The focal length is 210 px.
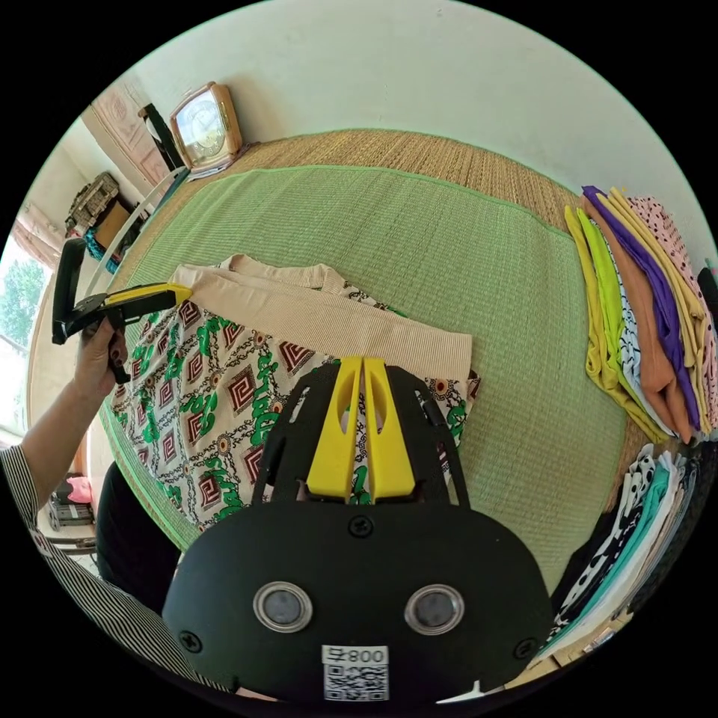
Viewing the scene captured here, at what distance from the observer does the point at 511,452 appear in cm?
17.9

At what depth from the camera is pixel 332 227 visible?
10.93 inches

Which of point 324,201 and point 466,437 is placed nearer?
point 466,437

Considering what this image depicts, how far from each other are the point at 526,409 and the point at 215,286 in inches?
18.05

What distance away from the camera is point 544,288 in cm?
21.5

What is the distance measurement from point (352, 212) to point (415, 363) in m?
0.259

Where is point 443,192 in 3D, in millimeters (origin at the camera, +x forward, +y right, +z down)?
(271, 136, -290)

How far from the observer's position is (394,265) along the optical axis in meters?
0.248

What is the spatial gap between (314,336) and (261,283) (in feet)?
0.397

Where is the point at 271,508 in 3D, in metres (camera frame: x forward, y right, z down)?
(0.046, -0.025, 0.039)

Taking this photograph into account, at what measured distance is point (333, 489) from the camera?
5.8 centimetres

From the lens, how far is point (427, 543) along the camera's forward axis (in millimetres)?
40

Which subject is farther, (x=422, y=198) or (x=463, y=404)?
(x=422, y=198)

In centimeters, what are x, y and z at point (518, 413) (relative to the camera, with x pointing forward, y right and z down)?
(18.7, 16.8, 5.4)

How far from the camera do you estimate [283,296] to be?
0.808 feet

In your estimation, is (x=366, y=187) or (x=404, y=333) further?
(x=366, y=187)

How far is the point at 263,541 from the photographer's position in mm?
38

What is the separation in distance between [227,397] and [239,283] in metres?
0.165

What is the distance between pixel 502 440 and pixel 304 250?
1.145 feet

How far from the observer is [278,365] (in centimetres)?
22.8

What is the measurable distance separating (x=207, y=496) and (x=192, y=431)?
9.1cm
